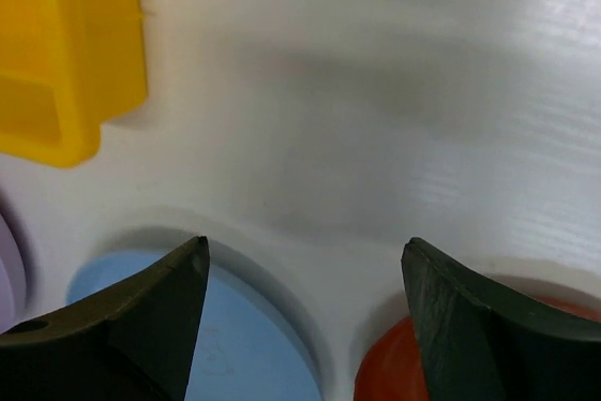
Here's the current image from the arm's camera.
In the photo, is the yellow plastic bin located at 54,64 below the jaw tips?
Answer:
No.
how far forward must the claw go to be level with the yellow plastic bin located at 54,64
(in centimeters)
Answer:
Approximately 6.3cm.
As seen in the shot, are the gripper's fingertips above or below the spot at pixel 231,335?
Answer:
Above.
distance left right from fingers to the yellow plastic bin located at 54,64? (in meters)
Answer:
0.098m left.
